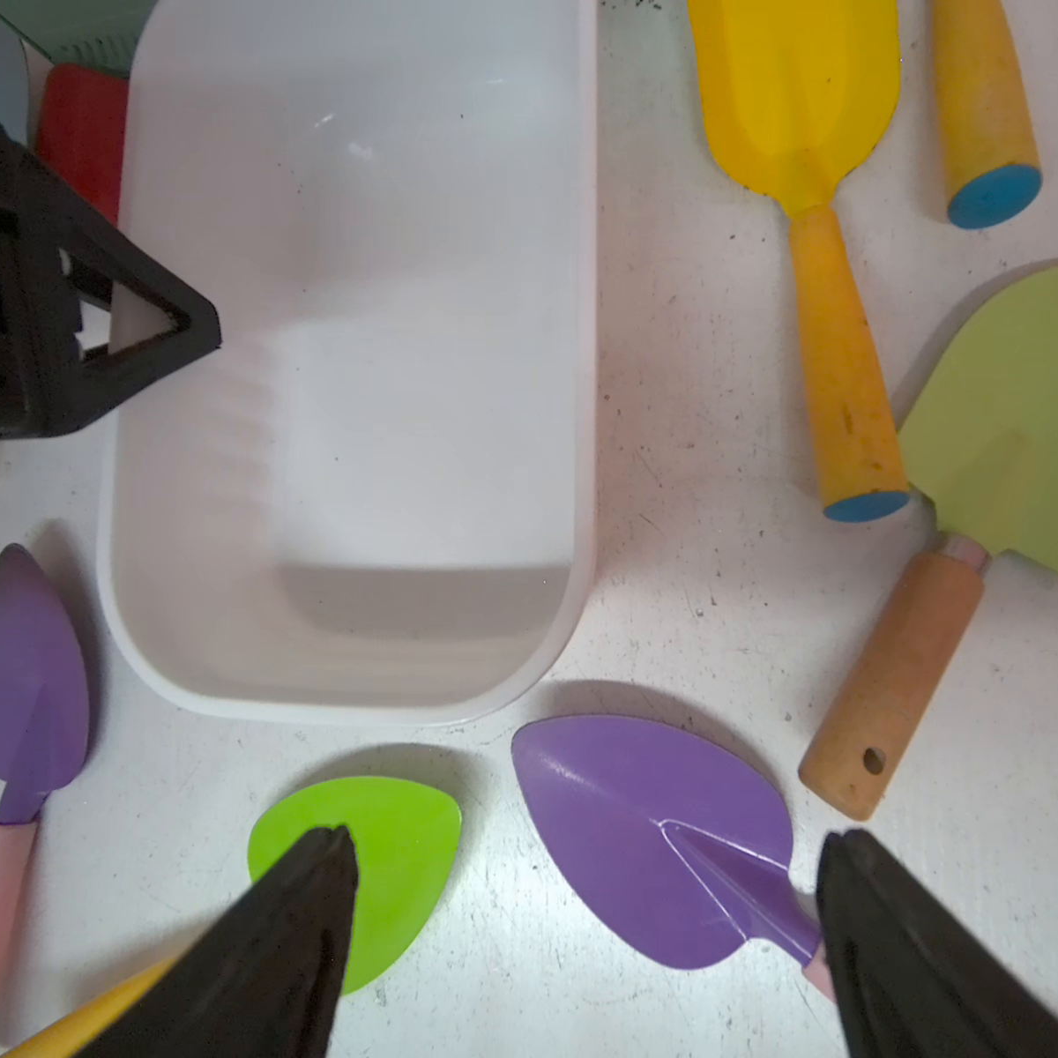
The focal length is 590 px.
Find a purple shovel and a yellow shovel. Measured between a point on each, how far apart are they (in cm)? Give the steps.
Purple shovel: pixel (659, 821), depth: about 20.8 cm
Yellow shovel: pixel (800, 68), depth: about 22.1 cm
Difference in the image plane: about 26.2 cm
Depth difference = 22.1 - 20.8 = 1.3 cm
Total distance = sqrt(difference in the image plane^2 + depth difference^2) = sqrt(26.2^2 + 1.3^2) = 26.2 cm
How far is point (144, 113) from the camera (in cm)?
21.5
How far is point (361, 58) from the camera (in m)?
0.246
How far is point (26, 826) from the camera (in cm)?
25.4
